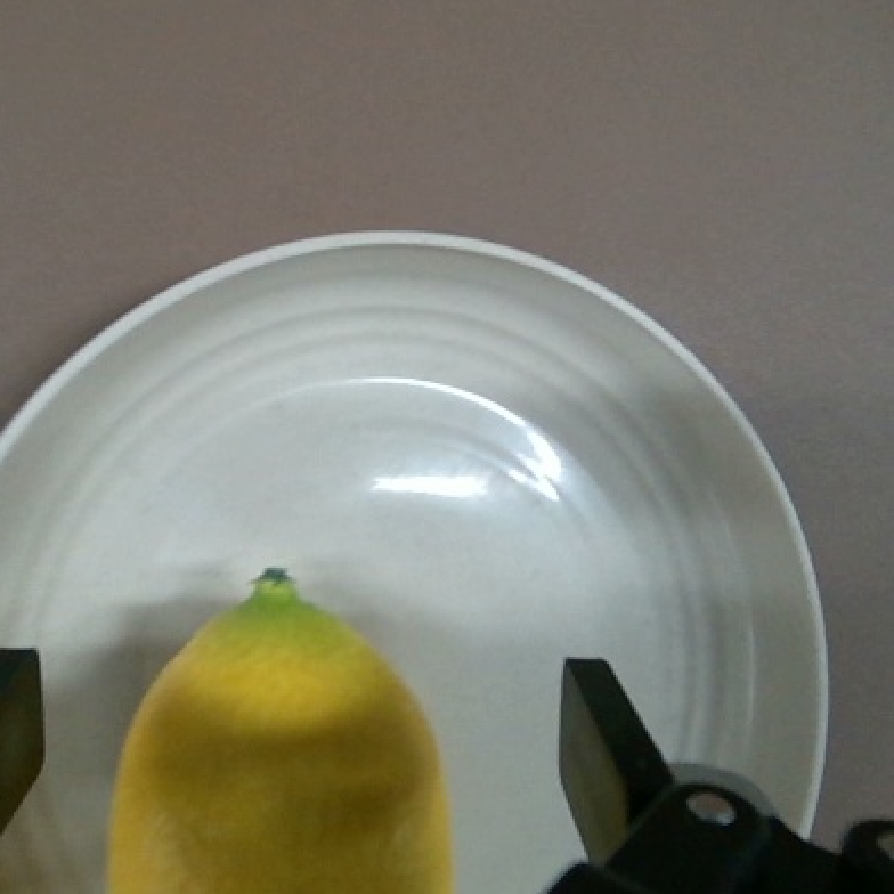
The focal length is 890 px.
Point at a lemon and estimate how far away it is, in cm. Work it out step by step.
Position in the image: (277, 767)
Edges: (128, 736), (432, 736)
Size in the image = 432 - 128 = 304 px
Physical size ≈ 5.3 cm
Depth = focal length * physical size / size in the image = 890 * 5.3 / 304 = 15.5 cm
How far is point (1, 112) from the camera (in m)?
0.196
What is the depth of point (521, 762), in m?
0.205
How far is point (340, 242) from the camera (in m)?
0.180
